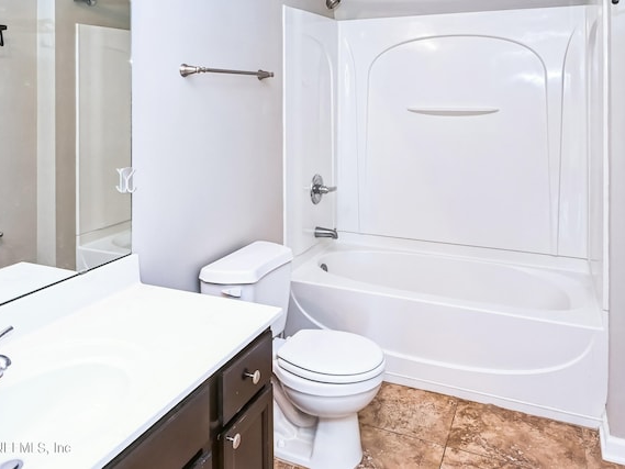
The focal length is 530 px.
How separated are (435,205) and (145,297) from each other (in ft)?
6.95

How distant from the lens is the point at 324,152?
3231 mm

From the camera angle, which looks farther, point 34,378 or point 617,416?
point 617,416

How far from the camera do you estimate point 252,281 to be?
1967mm

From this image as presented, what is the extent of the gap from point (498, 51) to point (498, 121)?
1.27 ft

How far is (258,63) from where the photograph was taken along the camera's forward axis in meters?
2.38

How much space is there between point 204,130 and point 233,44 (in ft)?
1.38

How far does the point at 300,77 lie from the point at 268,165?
59 centimetres

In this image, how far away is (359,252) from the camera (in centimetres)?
333

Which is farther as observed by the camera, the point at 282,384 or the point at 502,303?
the point at 502,303

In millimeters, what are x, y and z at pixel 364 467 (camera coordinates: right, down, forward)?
(200, 905, 2059)

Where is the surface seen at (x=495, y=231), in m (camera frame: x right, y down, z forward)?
(1.07, -0.02, 3.11)

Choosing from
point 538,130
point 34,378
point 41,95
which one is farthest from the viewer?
point 538,130

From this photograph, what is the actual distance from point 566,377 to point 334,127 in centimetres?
192

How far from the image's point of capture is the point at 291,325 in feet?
9.28

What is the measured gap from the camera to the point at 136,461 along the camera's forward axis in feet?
2.98

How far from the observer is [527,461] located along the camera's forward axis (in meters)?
2.09

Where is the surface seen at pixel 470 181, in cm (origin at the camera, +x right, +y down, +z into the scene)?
(93, -31, 314)

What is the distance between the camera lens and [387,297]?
8.59ft

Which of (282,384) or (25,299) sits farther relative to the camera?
(282,384)

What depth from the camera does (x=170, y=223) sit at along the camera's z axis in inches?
73.8

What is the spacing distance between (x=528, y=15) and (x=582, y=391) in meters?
1.95

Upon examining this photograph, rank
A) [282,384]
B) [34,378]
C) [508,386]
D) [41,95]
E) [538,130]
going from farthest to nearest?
[538,130]
[508,386]
[282,384]
[41,95]
[34,378]
